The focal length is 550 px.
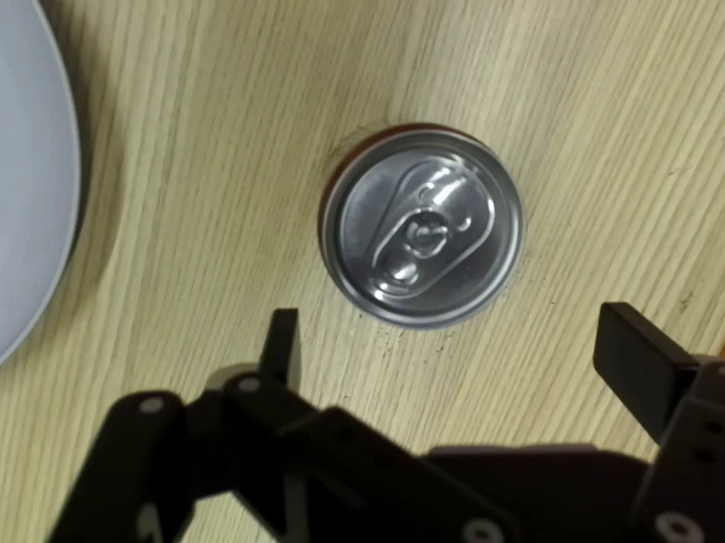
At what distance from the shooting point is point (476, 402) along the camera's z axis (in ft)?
0.91

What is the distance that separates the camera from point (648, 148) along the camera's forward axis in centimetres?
25.0

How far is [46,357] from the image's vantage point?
0.846 feet

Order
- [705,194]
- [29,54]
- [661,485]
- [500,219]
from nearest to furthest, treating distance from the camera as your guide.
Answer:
[661,485]
[500,219]
[29,54]
[705,194]

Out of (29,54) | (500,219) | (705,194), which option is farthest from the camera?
(705,194)

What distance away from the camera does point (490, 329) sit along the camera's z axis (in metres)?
0.27

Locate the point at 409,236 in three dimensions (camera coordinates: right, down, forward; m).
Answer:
(0.012, -0.009, 0.147)

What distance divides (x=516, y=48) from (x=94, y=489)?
0.738 feet

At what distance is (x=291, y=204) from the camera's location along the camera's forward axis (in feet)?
0.81

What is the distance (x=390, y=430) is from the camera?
27.9 centimetres

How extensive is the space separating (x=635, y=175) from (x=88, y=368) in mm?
270

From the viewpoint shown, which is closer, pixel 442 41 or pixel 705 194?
pixel 442 41

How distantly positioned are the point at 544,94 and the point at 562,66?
0.52 inches

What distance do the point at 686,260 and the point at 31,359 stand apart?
0.31 meters

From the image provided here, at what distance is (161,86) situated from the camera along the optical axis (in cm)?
23.0

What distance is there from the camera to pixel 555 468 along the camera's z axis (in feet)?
0.29

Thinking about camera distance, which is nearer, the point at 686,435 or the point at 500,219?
the point at 686,435

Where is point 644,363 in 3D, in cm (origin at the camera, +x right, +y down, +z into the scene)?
(6.9, 2.2, 13.7)

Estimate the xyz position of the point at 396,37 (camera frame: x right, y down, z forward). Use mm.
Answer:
(14, -98, 231)

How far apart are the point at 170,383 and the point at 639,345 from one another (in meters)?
0.21

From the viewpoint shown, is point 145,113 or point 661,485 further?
point 145,113

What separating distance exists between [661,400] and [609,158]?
150mm

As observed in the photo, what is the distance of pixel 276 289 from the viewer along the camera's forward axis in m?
0.26
